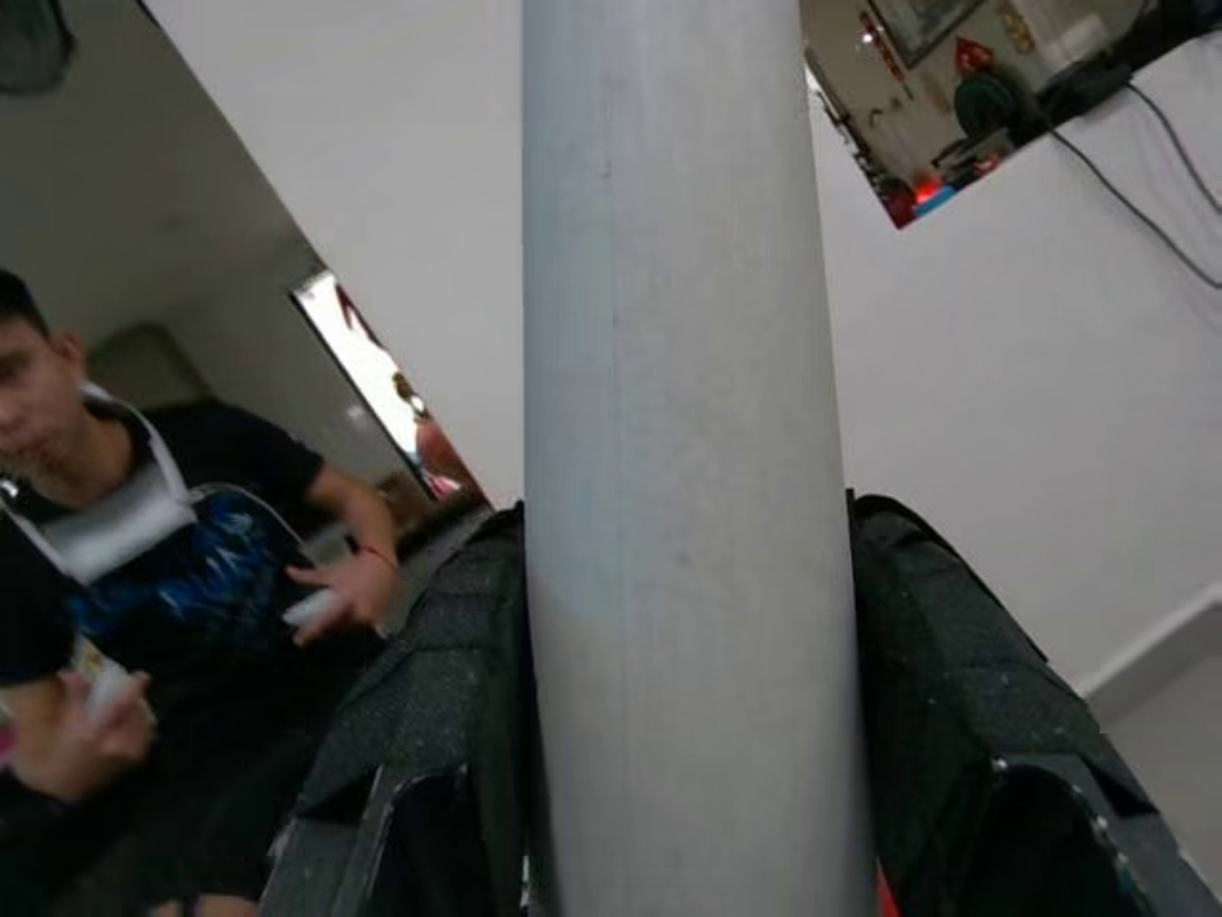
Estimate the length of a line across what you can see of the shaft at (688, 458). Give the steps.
Physical size: about 3.2 cm
Edge pixels: (525, 468), (838, 450)
Apparent size = sqrt((838 - 525)^2 + (468 - 450)^2) = 314 px
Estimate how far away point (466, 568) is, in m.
0.082
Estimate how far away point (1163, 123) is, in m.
1.138
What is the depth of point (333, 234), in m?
0.991
